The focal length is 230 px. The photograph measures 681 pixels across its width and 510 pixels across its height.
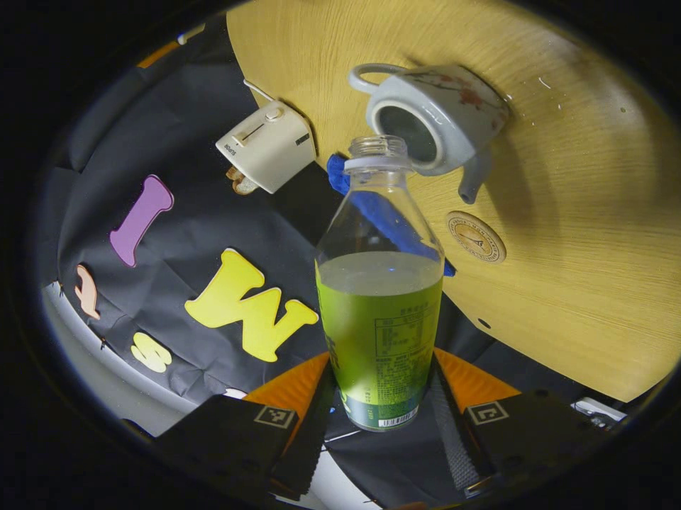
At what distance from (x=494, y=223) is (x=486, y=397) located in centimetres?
20.2

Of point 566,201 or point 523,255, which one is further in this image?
point 523,255

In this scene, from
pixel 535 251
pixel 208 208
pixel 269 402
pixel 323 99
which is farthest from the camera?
pixel 208 208

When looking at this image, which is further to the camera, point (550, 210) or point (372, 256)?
point (550, 210)

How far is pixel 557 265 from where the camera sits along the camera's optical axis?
150 millimetres

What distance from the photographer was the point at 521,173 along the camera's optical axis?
4.72 inches

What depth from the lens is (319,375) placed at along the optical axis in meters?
0.102

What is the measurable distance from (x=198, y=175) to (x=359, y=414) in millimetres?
688

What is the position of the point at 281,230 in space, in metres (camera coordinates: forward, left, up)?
(0.566, 0.151, 0.071)

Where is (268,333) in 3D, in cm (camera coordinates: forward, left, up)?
(62.8, 22.7, -26.6)

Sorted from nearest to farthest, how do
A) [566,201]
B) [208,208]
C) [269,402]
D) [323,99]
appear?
[269,402], [566,201], [323,99], [208,208]

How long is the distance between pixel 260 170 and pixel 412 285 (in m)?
0.368

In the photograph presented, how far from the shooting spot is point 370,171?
87 millimetres

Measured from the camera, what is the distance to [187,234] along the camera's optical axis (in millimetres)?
538

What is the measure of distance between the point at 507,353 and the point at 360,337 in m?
0.911

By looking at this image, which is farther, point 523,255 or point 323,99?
point 323,99

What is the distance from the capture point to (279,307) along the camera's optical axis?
61.1 centimetres

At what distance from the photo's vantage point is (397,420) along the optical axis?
0.097 meters

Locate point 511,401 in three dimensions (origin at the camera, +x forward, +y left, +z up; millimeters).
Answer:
(49, -61, -64)

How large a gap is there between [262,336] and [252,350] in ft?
0.281

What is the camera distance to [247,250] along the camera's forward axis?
567mm

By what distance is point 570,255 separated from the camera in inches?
4.92

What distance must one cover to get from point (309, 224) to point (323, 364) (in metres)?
0.488
